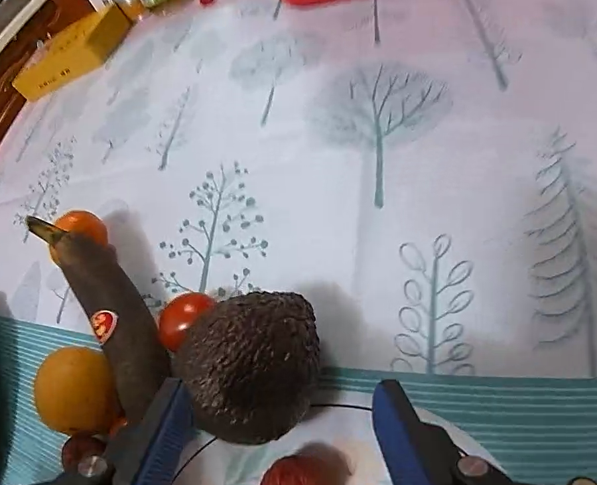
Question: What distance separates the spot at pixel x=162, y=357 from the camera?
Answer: 7.5 inches.

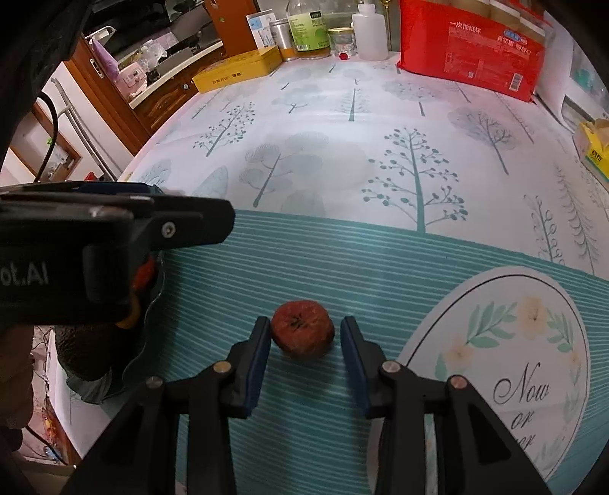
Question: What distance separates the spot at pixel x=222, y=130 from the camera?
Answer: 10.2 inches.

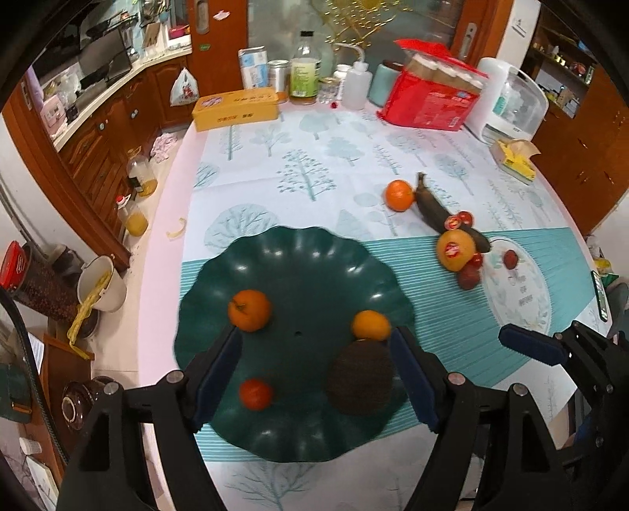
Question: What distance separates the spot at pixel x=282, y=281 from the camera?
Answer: 10.1 inches.

